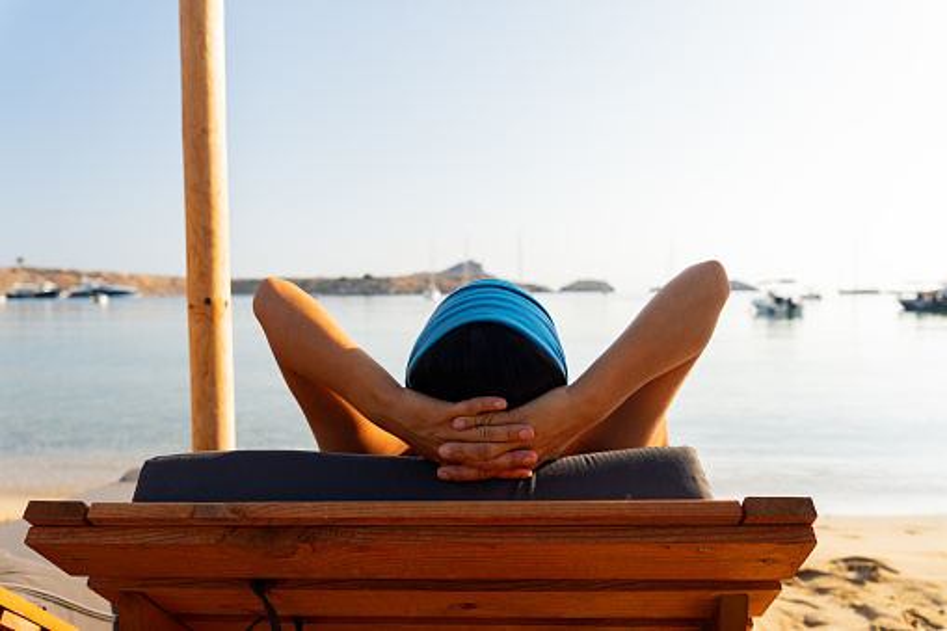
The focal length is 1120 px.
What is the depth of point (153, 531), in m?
1.098
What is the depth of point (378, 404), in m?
1.315
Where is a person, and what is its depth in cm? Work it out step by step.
Pixel: (492, 376)
Opposite edges: (287, 384), (693, 365)
Apparent span = √((693 - 287)² + (384 - 365)²) = 406 px
Real span ≈ 47.1 cm
Distance from the camera = focal length · real span / apparent span = 1120 · 47.1 / 406 = 129.9 cm
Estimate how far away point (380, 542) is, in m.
1.073
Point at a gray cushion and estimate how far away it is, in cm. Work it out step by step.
Pixel: (419, 475)
Opposite edges: (140, 475), (704, 475)
Apparent span = 704 - 140 = 564 px
Real span ≈ 59.7 cm
Distance from the camera = focal length · real span / apparent span = 1120 · 59.7 / 564 = 118.6 cm
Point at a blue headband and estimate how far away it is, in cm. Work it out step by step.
Pixel: (492, 311)
Opposite edges: (430, 317), (551, 319)
Apparent span = √((551 - 430)² + (319 - 317)²) = 121 px
Real span ≈ 14.1 cm
Distance from the camera = focal length · real span / apparent span = 1120 · 14.1 / 121 = 130.5 cm
